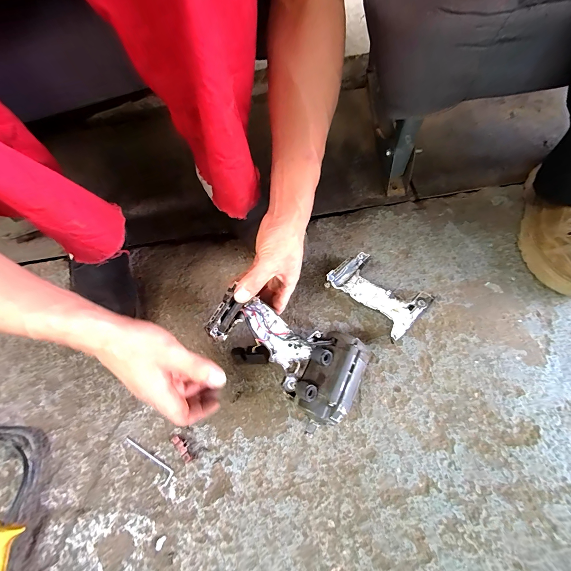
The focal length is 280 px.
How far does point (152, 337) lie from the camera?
287 mm

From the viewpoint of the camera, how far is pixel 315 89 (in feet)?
1.04

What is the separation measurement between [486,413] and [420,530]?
0.569 feet

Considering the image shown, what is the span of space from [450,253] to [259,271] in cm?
36.7

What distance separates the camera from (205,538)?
352 millimetres

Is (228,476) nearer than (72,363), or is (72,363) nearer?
(228,476)

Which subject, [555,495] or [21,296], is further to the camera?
[555,495]

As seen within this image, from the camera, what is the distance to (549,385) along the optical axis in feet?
1.32

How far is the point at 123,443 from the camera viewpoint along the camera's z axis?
40.2 centimetres

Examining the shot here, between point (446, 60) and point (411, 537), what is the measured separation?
57.3 centimetres

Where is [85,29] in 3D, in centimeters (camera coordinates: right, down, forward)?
(-24.9, -31.9, 34.9)

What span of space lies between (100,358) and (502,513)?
50.3cm

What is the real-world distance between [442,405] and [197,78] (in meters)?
0.49

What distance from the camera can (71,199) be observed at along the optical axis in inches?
11.90

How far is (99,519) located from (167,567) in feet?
0.35

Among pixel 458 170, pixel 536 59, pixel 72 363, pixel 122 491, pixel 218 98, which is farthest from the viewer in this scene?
pixel 458 170

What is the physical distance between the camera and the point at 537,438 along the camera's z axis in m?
0.38

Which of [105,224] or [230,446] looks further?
[230,446]

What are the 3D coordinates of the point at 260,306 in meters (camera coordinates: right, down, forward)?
(-0.034, 0.029, 0.384)

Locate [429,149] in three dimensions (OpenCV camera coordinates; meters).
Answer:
(0.306, -0.290, 0.598)

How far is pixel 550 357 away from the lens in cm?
41.9

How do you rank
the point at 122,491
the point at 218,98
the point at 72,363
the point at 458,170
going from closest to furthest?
the point at 218,98 < the point at 122,491 < the point at 72,363 < the point at 458,170

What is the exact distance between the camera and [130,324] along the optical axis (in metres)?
0.29
